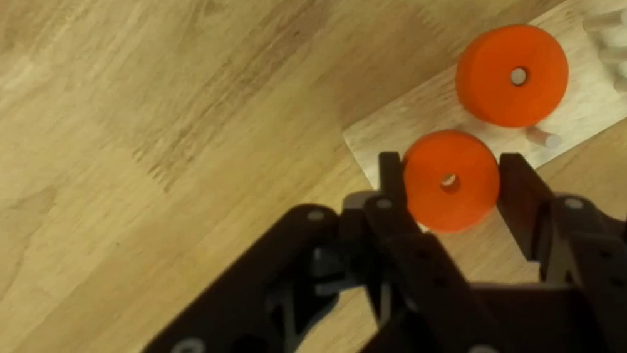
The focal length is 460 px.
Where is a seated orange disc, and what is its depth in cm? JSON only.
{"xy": [495, 78], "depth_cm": 16.0}
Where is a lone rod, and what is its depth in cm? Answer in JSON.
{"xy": [544, 138], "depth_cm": 18.0}
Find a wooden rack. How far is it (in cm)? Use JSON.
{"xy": [584, 106], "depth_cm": 19.3}
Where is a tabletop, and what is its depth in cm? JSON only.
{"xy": [202, 78], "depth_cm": 19.3}
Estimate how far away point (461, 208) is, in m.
0.157
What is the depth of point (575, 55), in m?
0.191
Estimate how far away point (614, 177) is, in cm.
20.2
